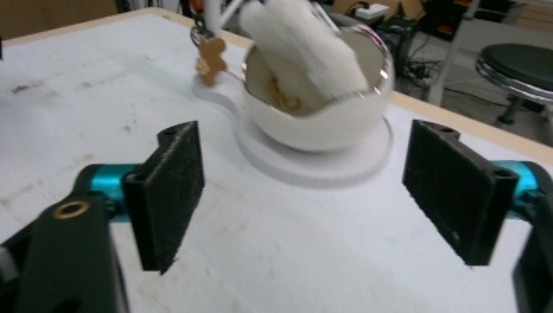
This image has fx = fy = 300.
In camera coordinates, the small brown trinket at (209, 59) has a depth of 35.6 cm.
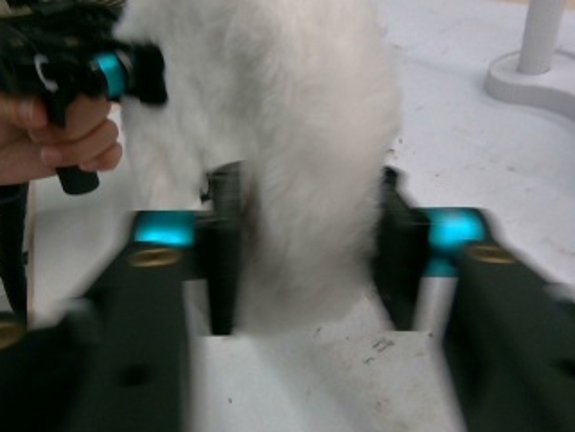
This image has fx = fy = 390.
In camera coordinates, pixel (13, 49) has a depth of 16.9 cm.
